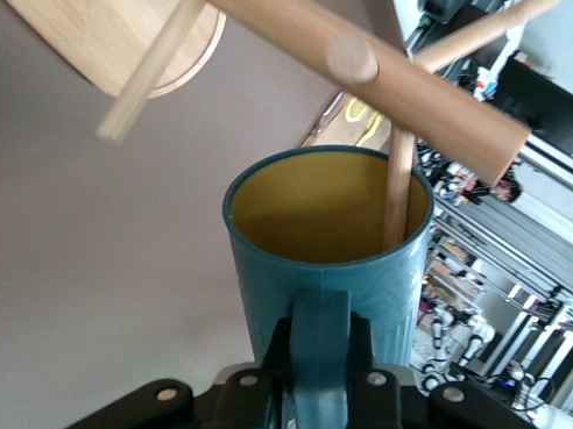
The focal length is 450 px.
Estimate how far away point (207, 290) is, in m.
0.752
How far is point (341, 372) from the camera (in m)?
0.127
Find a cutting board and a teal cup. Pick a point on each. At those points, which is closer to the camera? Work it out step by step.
Cutting board: at (97, 4), depth ≈ 30.7 cm
Teal cup: at (304, 211), depth ≈ 20.2 cm
Depths: 20.2 < 30.7
Answer: teal cup
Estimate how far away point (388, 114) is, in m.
0.176
